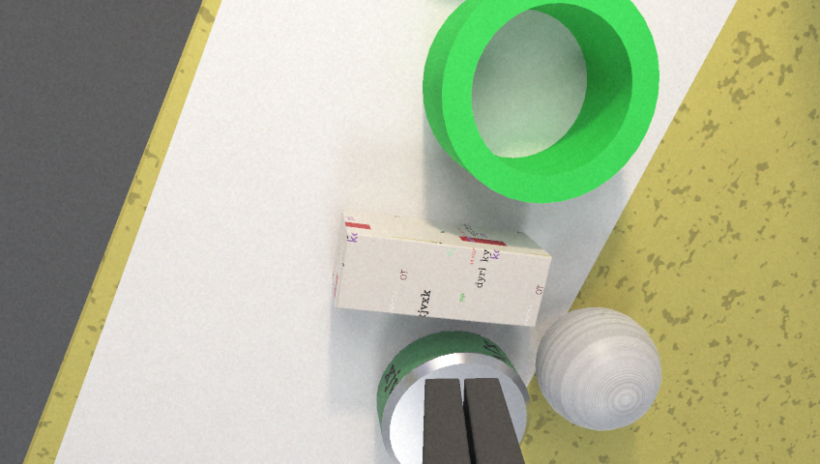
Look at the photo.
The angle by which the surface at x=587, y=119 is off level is 90°.
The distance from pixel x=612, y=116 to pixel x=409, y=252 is 0.12 meters.
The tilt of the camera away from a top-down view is 19°.
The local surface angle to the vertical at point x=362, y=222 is 0°.
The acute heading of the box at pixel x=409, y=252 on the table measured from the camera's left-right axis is 10°.
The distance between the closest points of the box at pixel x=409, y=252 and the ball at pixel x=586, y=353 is 0.02 meters.
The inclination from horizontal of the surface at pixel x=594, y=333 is 66°.
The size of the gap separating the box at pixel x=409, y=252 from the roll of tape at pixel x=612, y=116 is 0.03 meters.
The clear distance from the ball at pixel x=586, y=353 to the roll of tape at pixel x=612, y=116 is 0.07 meters.
